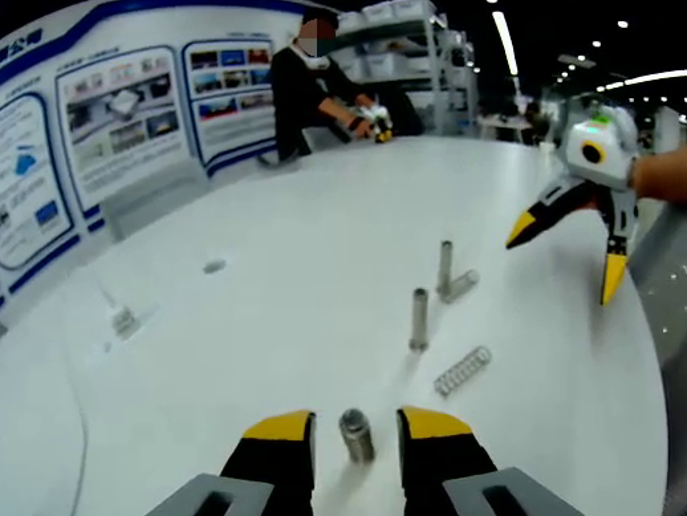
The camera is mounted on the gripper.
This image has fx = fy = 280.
Compute the depth of point (x=360, y=447) in camera coordinates. I need it in centimetres. -> 12.9 centimetres
Who is nearer to the camera, point (x=503, y=147) or point (x=354, y=63)? -> Point (x=503, y=147)
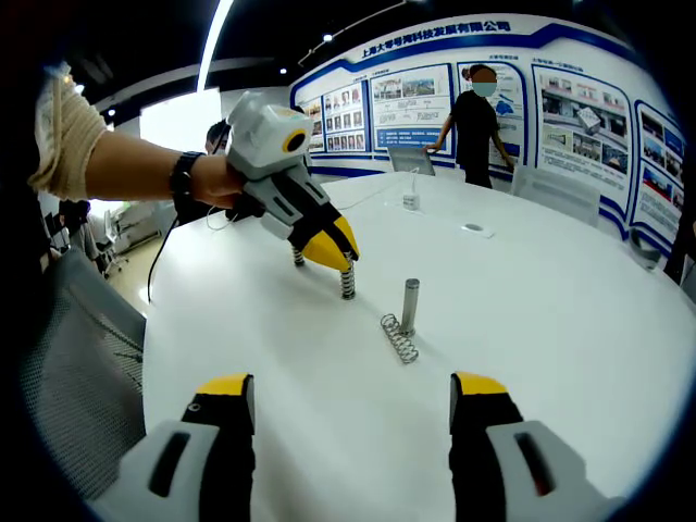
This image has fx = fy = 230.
Compute the depth of point (x=495, y=320) in camera coordinates. I need it in centimetres. -> 20.6 centimetres
Who is nearer to the camera, point (x=408, y=140) or point (x=202, y=270)? -> Point (x=202, y=270)
